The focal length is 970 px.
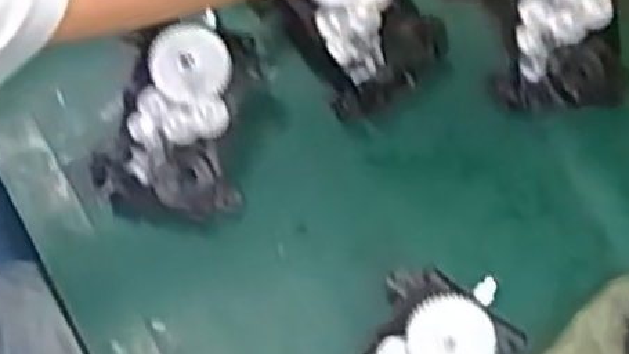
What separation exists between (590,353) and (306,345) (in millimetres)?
144

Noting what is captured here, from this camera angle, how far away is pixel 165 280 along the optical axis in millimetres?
527

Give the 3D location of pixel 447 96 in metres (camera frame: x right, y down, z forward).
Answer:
(0.075, -0.046, 0.563)

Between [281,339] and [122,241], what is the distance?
10.5cm

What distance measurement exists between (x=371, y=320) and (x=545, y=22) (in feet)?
0.626

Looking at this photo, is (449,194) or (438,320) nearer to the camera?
(438,320)

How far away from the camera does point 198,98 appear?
506mm

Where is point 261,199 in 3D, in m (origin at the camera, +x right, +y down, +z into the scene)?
(-0.029, 0.013, 0.540)

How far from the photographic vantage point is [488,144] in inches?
21.78

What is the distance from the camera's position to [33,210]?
21.01 inches

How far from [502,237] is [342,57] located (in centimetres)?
13.2

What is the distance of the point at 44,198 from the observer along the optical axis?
533mm

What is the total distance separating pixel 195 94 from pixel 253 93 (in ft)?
0.178

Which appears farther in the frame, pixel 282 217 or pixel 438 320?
pixel 282 217

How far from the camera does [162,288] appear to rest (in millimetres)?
525

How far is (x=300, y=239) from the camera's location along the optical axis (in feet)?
1.748

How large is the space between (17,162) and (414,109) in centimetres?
22.6

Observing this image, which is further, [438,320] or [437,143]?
[437,143]

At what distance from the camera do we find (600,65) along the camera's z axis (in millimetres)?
559

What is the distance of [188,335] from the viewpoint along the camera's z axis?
20.16 inches

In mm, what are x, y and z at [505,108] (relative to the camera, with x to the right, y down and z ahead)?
(107, -38, 559)
